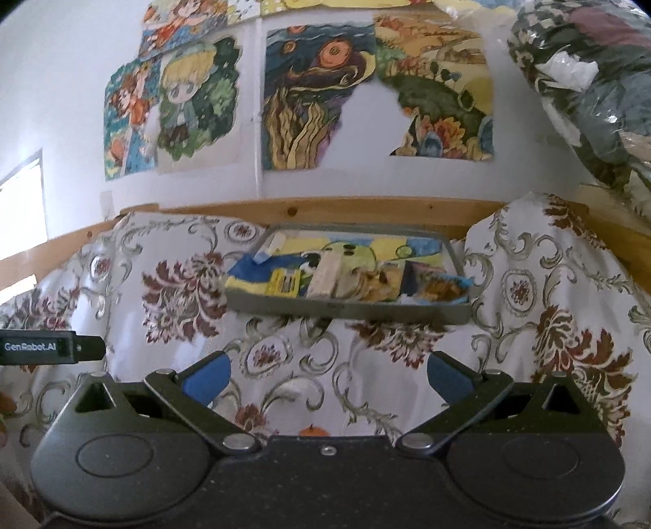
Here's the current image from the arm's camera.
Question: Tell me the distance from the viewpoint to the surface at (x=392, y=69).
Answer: approximately 54.0 cm

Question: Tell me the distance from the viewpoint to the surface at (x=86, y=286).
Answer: approximately 38.7 cm

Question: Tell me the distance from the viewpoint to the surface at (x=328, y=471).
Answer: approximately 4.8 cm

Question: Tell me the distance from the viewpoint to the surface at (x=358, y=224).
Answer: approximately 61.2 cm

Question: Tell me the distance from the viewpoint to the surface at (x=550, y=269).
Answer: approximately 32.7 cm

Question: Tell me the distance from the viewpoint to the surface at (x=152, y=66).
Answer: approximately 59.6 cm

